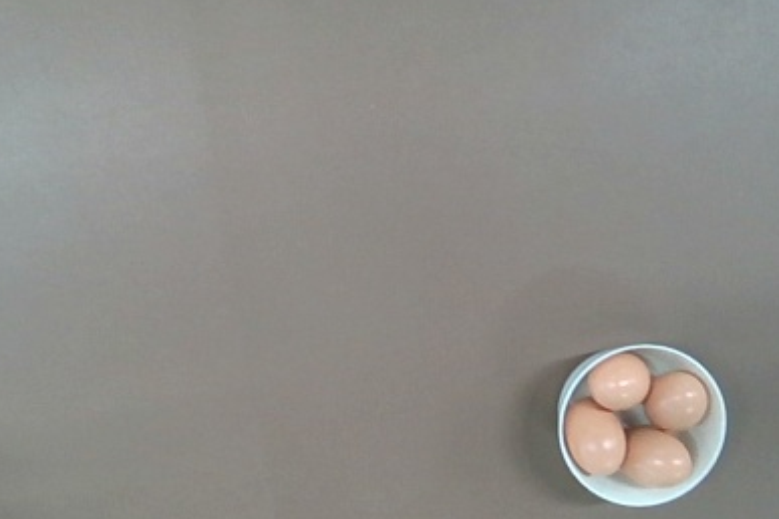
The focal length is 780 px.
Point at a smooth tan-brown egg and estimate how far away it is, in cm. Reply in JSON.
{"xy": [659, 461], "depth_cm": 54.5}
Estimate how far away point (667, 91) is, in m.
0.566
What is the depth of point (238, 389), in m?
0.600
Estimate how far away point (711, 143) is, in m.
0.569
